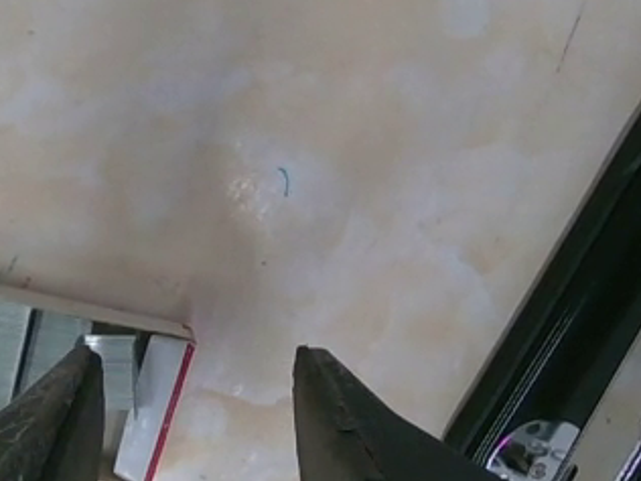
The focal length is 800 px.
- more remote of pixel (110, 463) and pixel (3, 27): pixel (110, 463)
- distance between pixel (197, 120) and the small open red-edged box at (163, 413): 6.8 centimeters
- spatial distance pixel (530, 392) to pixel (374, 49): 9.0 centimeters
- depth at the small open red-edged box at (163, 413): 18.2 centimeters
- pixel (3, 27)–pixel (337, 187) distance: 7.8 centimeters
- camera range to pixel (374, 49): 17.3 centimeters
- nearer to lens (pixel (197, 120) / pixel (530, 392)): pixel (197, 120)
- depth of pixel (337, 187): 17.9 centimeters
